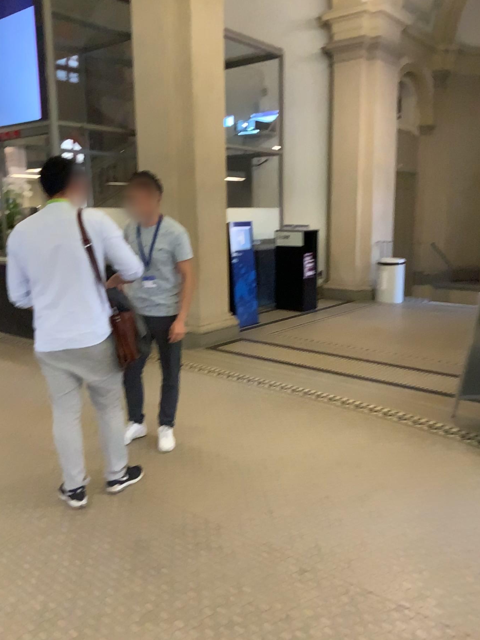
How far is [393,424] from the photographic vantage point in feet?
13.4

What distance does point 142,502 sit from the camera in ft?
9.99

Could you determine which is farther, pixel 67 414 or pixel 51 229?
pixel 67 414

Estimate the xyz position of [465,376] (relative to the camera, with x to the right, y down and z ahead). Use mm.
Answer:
(1746, 438, 4375)

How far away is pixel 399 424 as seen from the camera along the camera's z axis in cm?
407

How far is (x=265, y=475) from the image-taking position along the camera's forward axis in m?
3.34

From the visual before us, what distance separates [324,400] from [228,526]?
1931mm

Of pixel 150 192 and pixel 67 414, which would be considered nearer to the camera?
pixel 67 414

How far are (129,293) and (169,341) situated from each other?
0.44 meters

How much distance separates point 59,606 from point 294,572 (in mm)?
967

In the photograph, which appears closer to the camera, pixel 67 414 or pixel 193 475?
pixel 67 414

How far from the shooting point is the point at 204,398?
4.72m

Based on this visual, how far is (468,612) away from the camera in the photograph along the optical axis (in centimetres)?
220

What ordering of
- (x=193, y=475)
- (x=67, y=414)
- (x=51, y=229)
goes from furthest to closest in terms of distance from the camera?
(x=193, y=475), (x=67, y=414), (x=51, y=229)

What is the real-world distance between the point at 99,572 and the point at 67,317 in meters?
1.16

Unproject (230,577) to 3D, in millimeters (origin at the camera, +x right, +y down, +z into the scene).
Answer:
(-39, 1088, 2421)

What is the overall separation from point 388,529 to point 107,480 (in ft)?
4.92

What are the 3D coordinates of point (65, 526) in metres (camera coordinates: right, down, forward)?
(-0.87, 1.02, 2.84)

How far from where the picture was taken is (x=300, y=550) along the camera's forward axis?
261cm

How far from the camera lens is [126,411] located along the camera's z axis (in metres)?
4.05

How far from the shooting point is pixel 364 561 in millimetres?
2521

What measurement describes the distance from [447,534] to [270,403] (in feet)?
6.64

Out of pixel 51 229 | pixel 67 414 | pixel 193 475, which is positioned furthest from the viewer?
pixel 193 475
